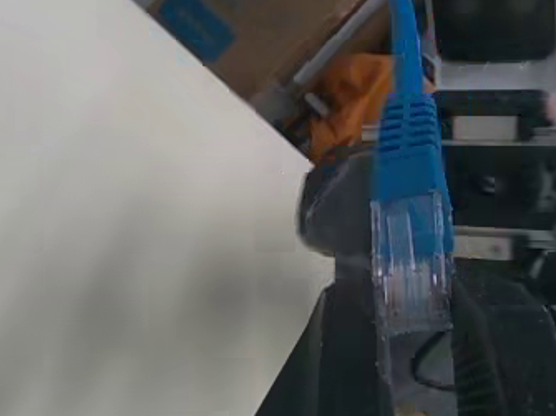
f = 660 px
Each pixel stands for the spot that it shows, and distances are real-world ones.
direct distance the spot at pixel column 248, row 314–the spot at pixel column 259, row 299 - 0.020 meters.
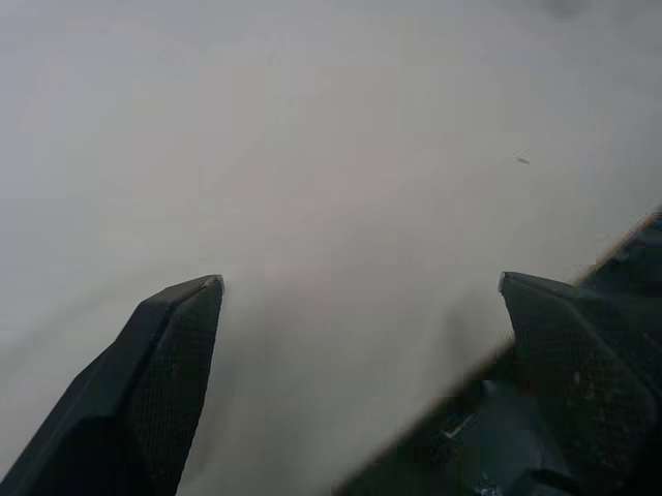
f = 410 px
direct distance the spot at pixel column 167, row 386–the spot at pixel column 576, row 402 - 0.070 meters.
